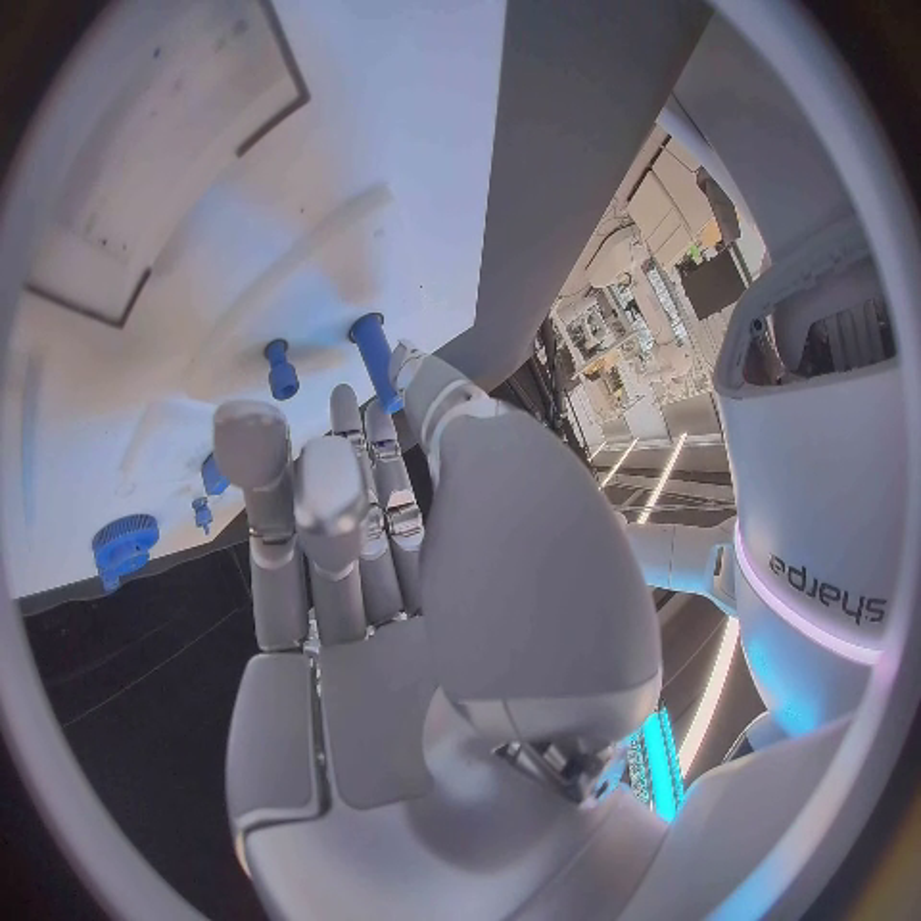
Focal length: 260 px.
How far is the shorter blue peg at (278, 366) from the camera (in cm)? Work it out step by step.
True size ≈ 2.3 cm
Endpoints: (271, 343), (288, 398)
Size in the image = √((288 - 271)² + (398 - 343)²) = 58 px
Distance from the camera = focal length × true size / size in the image = 260 × 2.3 / 58 = 10.3 cm
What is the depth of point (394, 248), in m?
0.106
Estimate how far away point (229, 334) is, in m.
0.079
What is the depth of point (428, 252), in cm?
12.2
